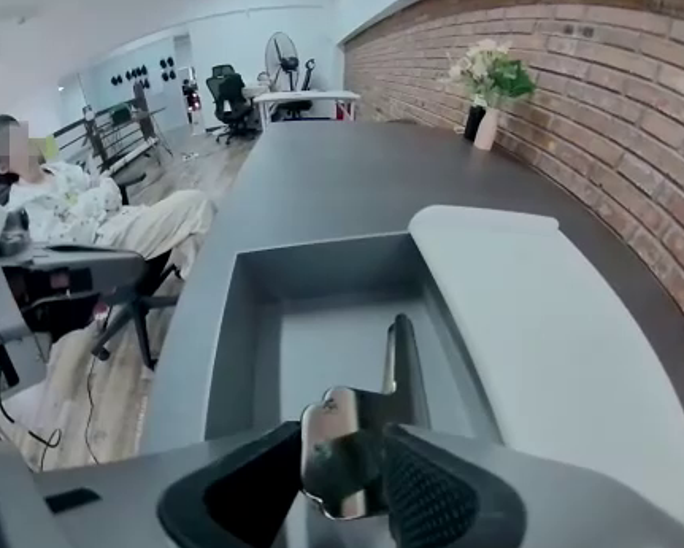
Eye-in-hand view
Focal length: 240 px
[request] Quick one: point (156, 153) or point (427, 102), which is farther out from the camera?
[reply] Point (156, 153)
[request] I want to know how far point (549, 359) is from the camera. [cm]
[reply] 8.5 cm
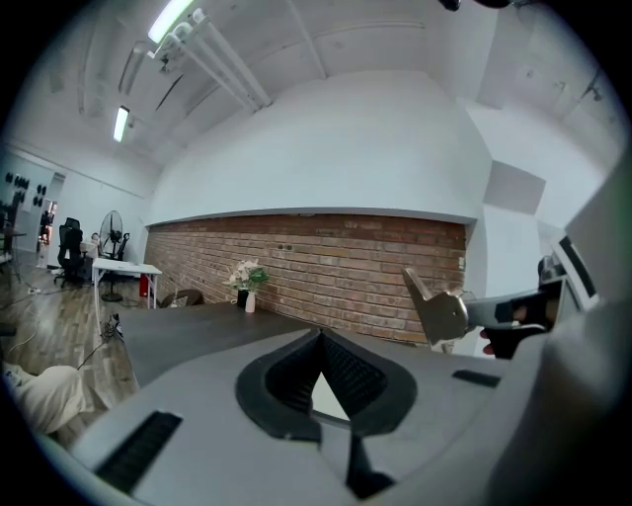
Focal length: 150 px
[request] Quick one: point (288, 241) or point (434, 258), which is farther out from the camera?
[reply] Point (288, 241)
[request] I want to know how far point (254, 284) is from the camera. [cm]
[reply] 86.9 cm
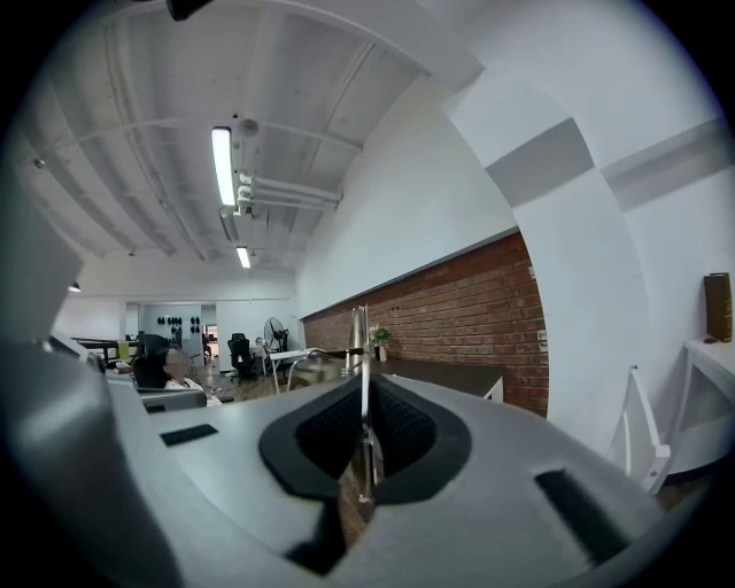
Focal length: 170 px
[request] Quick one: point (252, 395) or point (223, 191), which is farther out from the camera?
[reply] Point (252, 395)
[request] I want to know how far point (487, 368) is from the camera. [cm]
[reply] 80.8 cm
